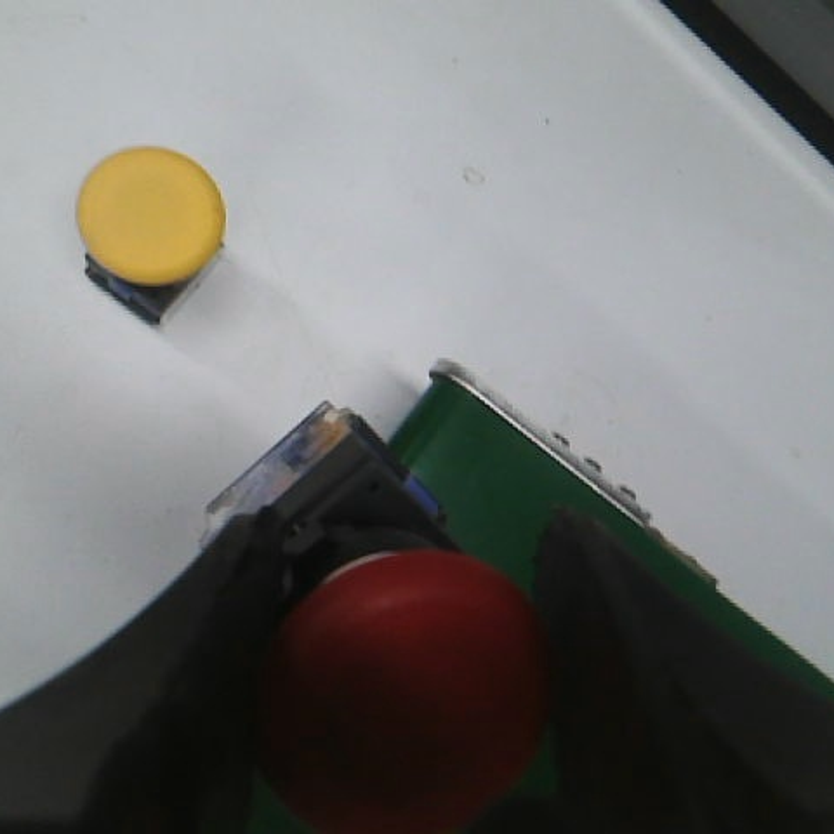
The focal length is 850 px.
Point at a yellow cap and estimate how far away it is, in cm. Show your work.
Position in the image: (150, 204)
Endpoints: (79, 217), (225, 217)
Size in the image = 225 - 79 = 146 px
Real size: about 3.8 cm
Depth = focal length * real size / size in the image = 850 * 3.8 / 146 = 22.1 cm
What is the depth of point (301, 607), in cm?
10.9
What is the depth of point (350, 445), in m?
0.14
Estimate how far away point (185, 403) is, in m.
0.30
